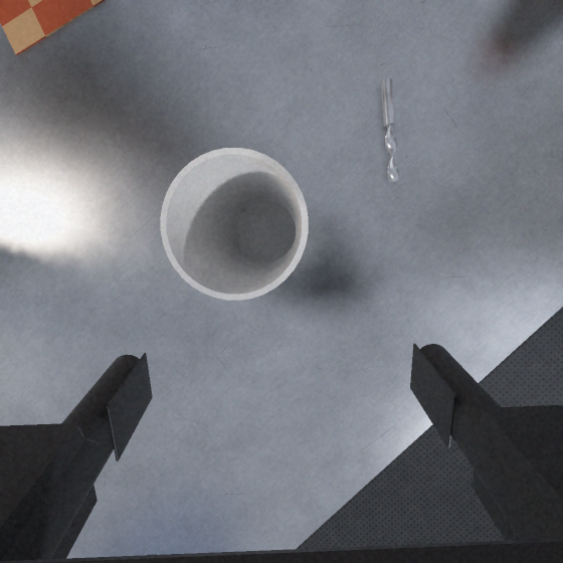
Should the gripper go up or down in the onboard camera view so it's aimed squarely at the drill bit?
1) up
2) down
1
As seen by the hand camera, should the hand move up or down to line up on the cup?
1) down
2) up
2
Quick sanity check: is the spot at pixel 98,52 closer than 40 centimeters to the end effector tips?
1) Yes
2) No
1
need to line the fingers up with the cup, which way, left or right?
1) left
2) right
1
